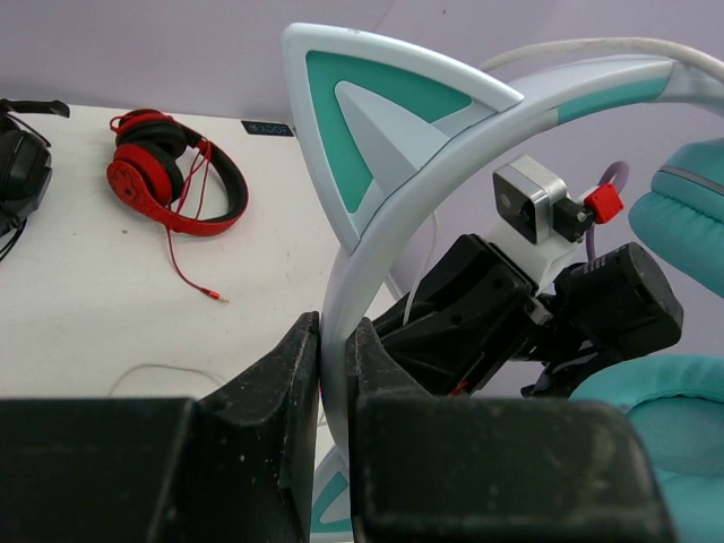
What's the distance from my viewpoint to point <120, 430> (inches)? Roughly 1.3 inches
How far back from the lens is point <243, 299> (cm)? Roughly 60.3 centimeters
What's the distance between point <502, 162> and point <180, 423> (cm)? Roughly 71.4 centimeters
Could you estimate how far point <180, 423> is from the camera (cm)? Roughly 3.9 centimeters
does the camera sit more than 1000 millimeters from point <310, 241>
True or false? False
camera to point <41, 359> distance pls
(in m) Roughly 0.431 meters
